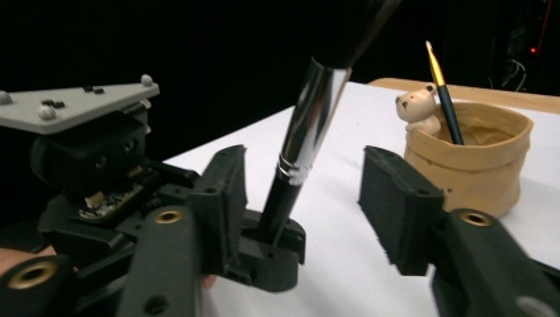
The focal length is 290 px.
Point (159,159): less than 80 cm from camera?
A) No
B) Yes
A
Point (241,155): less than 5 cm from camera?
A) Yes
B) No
B
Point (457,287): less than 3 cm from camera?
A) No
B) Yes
A
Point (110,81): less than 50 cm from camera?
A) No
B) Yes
A
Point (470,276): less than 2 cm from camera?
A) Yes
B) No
B
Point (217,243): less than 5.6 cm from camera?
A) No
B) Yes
A
